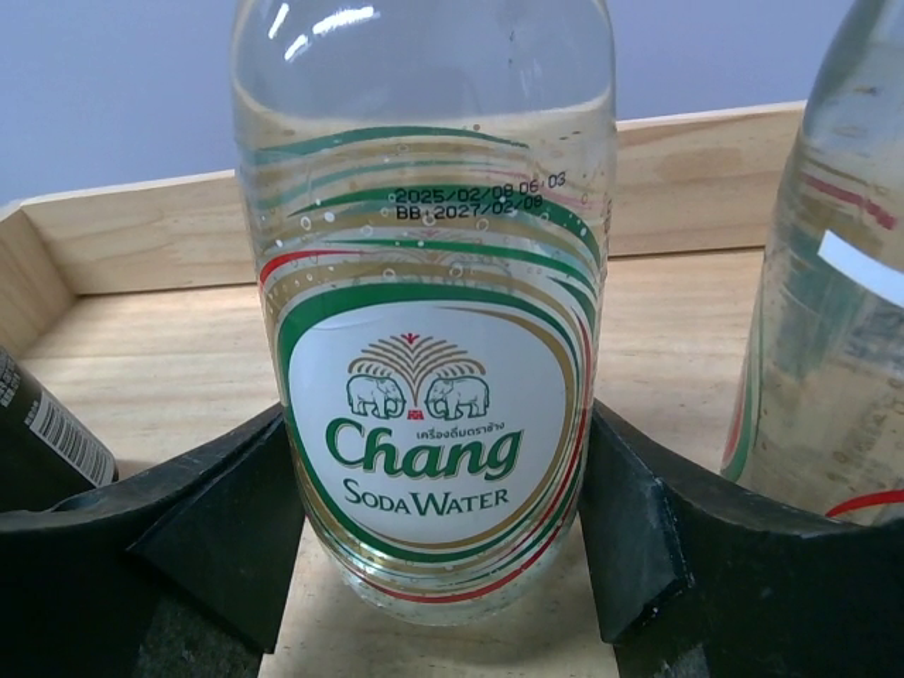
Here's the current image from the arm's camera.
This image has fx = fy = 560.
how far left or right do the fingers have to go to be in line with the small can
(1) left 10.9 centimetres
(2) right 10.9 centimetres
Answer:
1
The small can is how far from the camera?
(1) 30.7 centimetres
(2) 15.3 centimetres
(3) 21.7 centimetres
(4) 43.5 centimetres
Answer:
2
